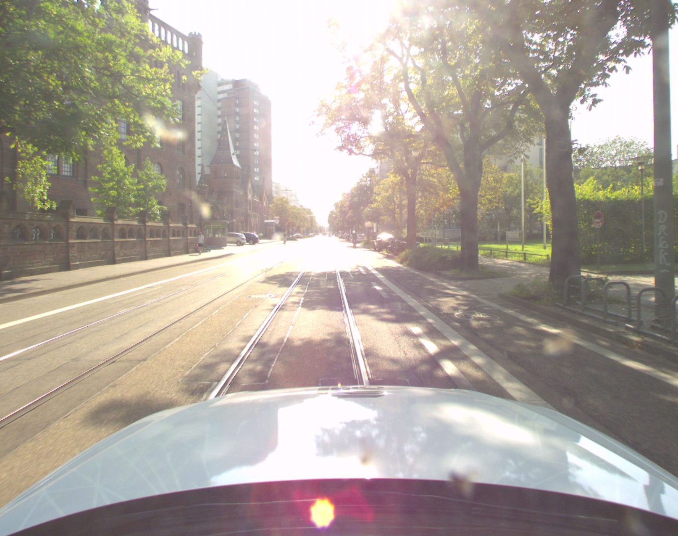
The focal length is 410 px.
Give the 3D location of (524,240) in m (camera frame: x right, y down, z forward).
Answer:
(12.38, -1.89, 27.04)

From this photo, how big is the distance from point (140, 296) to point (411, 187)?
743 inches

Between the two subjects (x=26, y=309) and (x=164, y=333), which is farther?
(x=26, y=309)

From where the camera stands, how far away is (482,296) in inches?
415

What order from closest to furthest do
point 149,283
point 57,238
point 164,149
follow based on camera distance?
1. point 149,283
2. point 57,238
3. point 164,149

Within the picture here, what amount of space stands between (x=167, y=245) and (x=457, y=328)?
2450 cm

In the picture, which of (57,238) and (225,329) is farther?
(57,238)

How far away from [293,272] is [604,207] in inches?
527

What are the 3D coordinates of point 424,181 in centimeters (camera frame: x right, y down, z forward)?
(514, -516, 2406)

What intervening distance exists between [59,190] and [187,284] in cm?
2519

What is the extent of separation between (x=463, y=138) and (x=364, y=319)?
1291 centimetres

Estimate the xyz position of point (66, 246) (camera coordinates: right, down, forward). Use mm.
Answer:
(-11066, -880, 16674)

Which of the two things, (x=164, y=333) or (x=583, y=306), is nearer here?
(x=164, y=333)

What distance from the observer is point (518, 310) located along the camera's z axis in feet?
28.0

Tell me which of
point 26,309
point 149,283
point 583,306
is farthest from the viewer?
point 149,283

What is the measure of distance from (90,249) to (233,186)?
1804 inches

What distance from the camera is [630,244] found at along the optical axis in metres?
17.3

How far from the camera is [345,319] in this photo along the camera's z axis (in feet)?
24.2

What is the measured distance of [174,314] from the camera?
26.1ft

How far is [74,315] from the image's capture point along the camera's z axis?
8.22m

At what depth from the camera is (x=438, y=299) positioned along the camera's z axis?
379 inches

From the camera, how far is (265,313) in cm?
809

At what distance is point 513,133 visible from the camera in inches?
574
